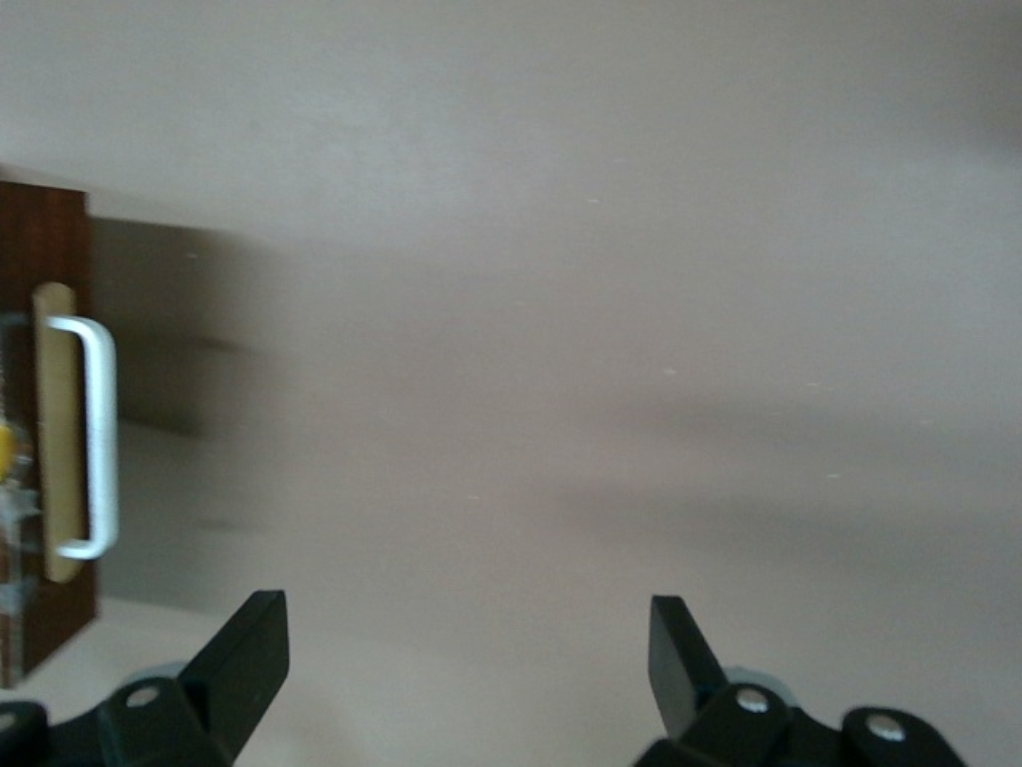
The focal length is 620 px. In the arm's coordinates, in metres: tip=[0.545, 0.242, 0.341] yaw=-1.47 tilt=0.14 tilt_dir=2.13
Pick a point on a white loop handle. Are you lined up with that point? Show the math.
White loop handle: pixel (98, 342)
Where the gripper would land: (551, 383)
Offset right in the picture ≈ -0.278 m
Offset up in the picture ≈ 0.049 m
Picture right, in the arm's axes = (cos(yaw), sin(yaw)) = (cos(-1.47), sin(-1.47)) = (0.101, -0.995)
Picture up, in the arm's axes = (-sin(yaw), cos(yaw)) = (0.995, 0.101)
Move = offset right * picture right + offset up * picture up = -0.278 * (0.101, -0.995) + 0.049 * (0.995, 0.101) = (0.021, 0.282) m
Goal = tip + move = (0.545, 0.242) + (0.021, 0.282) = (0.566, 0.524) m
Distance to move = sqrt(0.021^2 + 0.282^2) = 0.283 m
Lined up (within 0.02 m)? 0.283 >= 0.02, so no
